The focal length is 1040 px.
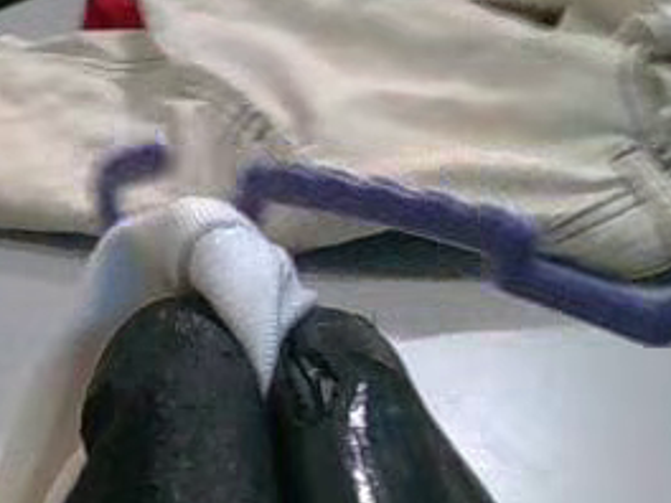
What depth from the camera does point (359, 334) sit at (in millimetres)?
84

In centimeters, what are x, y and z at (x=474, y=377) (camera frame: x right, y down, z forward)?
(4.7, 4.5, 37.8)

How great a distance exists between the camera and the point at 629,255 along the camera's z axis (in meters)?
0.416

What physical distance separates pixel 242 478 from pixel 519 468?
0.925 ft

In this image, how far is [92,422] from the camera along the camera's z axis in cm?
7.6

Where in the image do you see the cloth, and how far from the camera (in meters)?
[202, 247], 0.093 meters

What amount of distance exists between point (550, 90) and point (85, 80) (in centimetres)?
24.8

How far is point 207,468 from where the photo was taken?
67mm

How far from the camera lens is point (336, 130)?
0.447 m

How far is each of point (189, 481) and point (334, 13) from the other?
1.469ft

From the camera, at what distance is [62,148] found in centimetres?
50.4

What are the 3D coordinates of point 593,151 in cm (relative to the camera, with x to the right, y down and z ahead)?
(10.0, -3.9, 43.2)

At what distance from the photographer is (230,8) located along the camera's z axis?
1.704ft

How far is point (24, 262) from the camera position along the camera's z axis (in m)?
0.461
